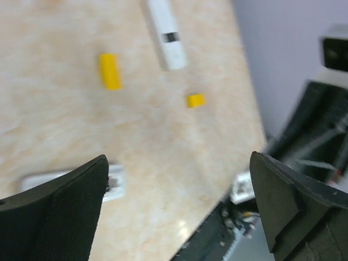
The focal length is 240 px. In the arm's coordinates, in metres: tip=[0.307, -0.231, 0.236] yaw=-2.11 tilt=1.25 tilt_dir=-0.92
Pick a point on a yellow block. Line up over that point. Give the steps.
Yellow block: at (110, 70)
Spot straight below the gripper: (50, 167)
Gap right in the image ≈ 0.059 m
Gap up in the image ≈ 0.143 m
Image right, in the arm's axes = (cos(yaw), sin(yaw)) = (cos(-2.11), sin(-2.11)) = (-0.513, -0.858)
Image up, in the arm's axes = (-sin(yaw), cos(yaw)) = (0.858, -0.513)
Move = gap right · image right + gap up · image up = 0.059 · (-0.513, -0.858) + 0.143 · (0.858, -0.513) = (0.092, -0.124) m
Target = tip + move = (0.307, -0.231) + (0.092, -0.124) = (0.399, -0.355) m
Distance to move = √(0.092² + (-0.124)²) = 0.154 m
Lined up before moving (within 0.02 m)? 0.154 ≥ 0.02, so no
